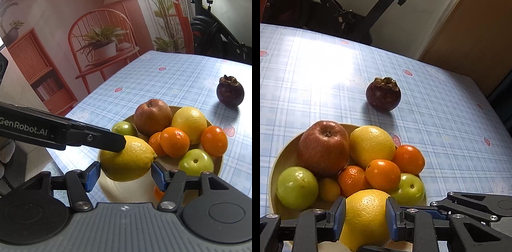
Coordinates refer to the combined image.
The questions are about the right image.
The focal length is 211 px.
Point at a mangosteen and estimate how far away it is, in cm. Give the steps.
Pixel: (382, 94)
Edges: (370, 82), (397, 105)
Span in the image = √((397 − 370)² + (105 − 82)²) = 35 px
Physical span ≈ 5.5 cm
Depth = focal length × physical span / span in the image = 211 × 5.5 / 35 = 33.2 cm
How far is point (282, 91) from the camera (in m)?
0.290
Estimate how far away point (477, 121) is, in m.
0.481
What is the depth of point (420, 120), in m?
0.380
